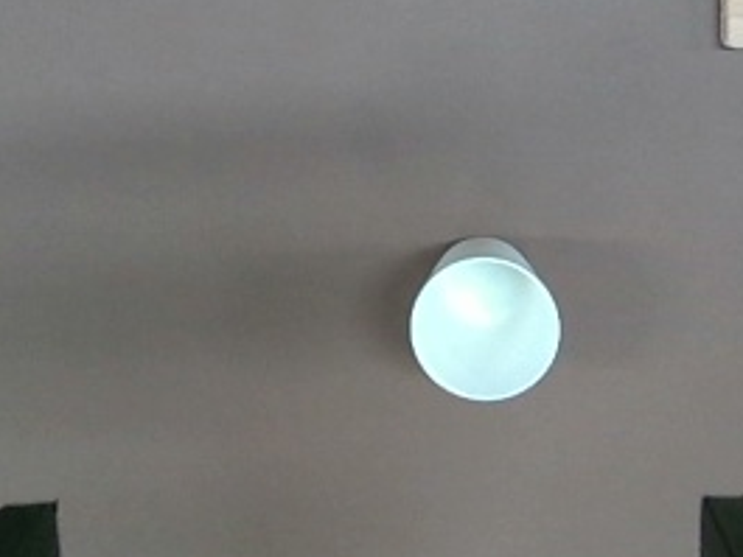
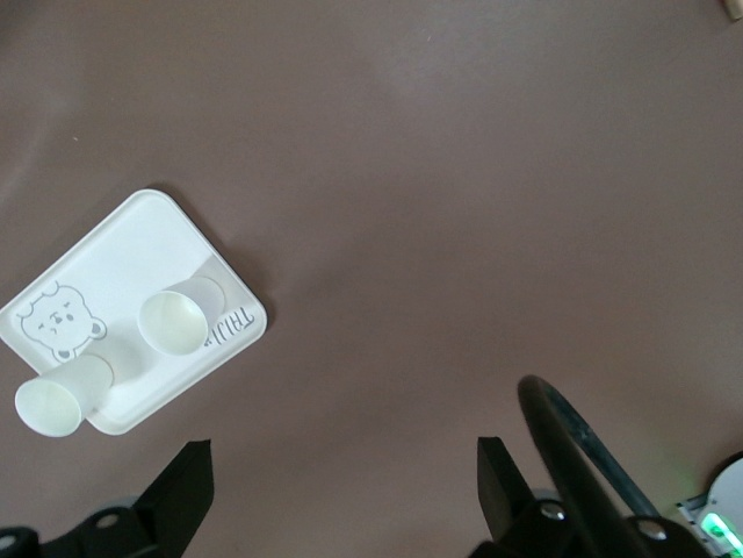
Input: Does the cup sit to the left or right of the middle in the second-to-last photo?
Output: right
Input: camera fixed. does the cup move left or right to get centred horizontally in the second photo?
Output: right
